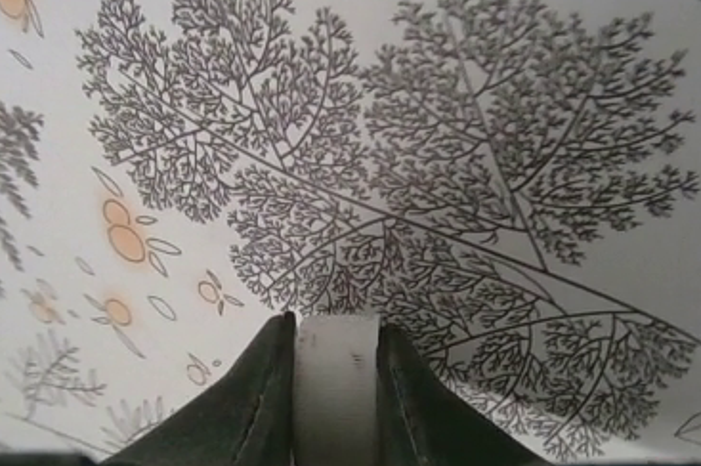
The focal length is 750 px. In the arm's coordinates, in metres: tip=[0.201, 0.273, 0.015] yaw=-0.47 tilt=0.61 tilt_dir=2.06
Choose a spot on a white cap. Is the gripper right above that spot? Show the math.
White cap: at (337, 417)
Where the gripper would land: (350, 322)
Gap right in the image ≈ 0.012 m
Gap up in the image ≈ -0.001 m
Image right, in the arm's axes = (cos(yaw), sin(yaw)) = (cos(-0.47), sin(-0.47)) = (0.892, -0.453)
Image up, in the arm's axes = (-sin(yaw), cos(yaw)) = (0.453, 0.892)
Move = gap right × image right + gap up × image up = 0.012 × (0.892, -0.453) + (-0.001) × (0.453, 0.892) = (0.010, -0.006) m
New position = tip + move = (0.201, 0.273) + (0.010, -0.006) = (0.211, 0.267) m
Length of the move = √(0.010² + (-0.006)²) = 0.012 m
Lined up (within 0.02 m)? 0.012 < 0.02, so yes
